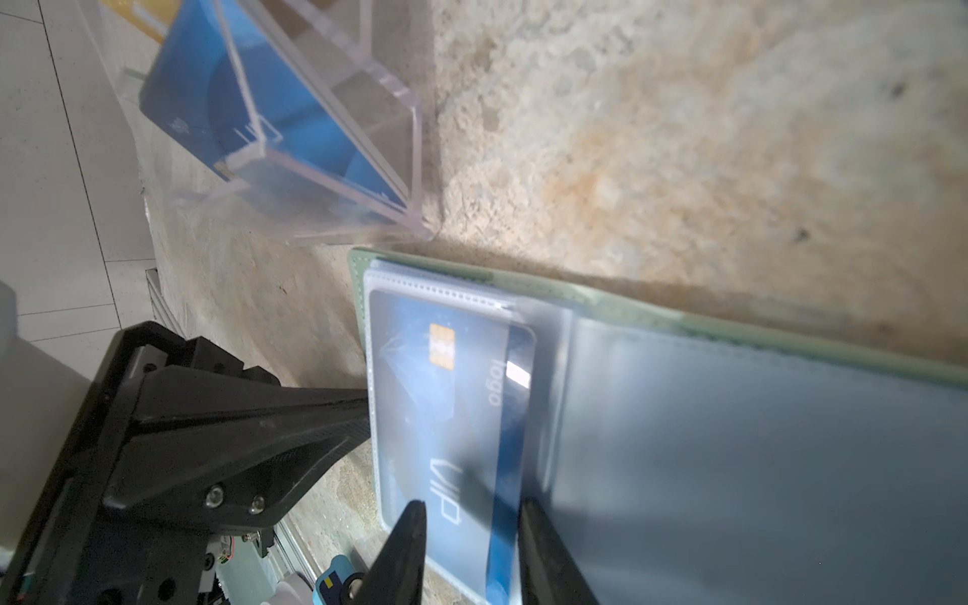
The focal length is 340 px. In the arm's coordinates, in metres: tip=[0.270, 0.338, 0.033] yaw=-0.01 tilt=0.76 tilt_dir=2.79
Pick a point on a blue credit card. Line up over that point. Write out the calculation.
Blue credit card: at (451, 360)
Going straight down, the gripper lands at: (472, 512)
Error right in the picture ≈ -0.005 m
Error up in the picture ≈ 0.042 m
Picture right, in the arm's axes = (cos(yaw), sin(yaw)) = (cos(-0.01), sin(-0.01)) = (1.000, -0.010)
Picture up, in the arm's axes = (-sin(yaw), cos(yaw)) = (0.010, 1.000)
Move = error right × picture right + error up × picture up = -0.005 × (1.000, -0.010) + 0.042 × (0.010, 1.000) = (-0.005, 0.042) m
Target = tip + move = (0.270, 0.338) + (-0.005, 0.042) = (0.265, 0.380) m
Length of the move = √((-0.005)² + 0.042²) = 0.042 m
Lined up to begin with (within 0.02 m)? 0.042 ≥ 0.02, so no
